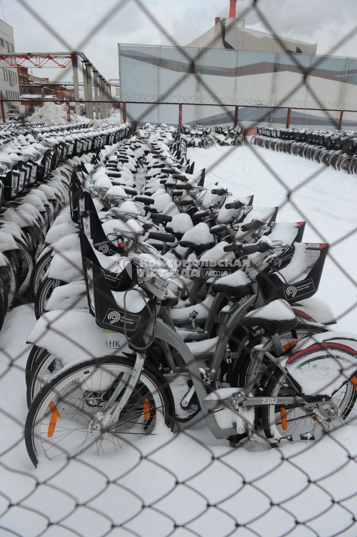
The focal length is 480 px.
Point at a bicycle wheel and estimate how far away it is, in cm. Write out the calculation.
Position in the image: (88, 404)
Edges: (25, 430), (168, 389)
Apparent size = sqrt((168 - 25)^2 + (430 - 389)^2) = 149 px
True size: about 68.7 cm
Depth = focal length * true size / apparent size = 480 * 68.7 / 149 = 221.3 cm
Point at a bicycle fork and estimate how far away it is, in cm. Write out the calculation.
Position in the image: (118, 406)
Edges: (94, 437), (145, 354)
Apparent size = sqrt((145 - 94)^2 + (437 - 354)^2) = 97 px
True size: about 41.6 cm
Depth = focal length * true size / apparent size = 480 * 41.6 / 97 = 205.9 cm
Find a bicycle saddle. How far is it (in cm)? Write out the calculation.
Position in the image: (272, 317)
Edges: (241, 319), (295, 316)
Apparent size = sqrt((295 - 241)^2 + (319 - 316)^2) = 54 px
True size: about 23.8 cm
Depth = focal length * true size / apparent size = 480 * 23.8 / 54 = 211.6 cm
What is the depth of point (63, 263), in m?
2.914
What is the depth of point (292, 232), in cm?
283.3
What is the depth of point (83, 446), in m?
2.269
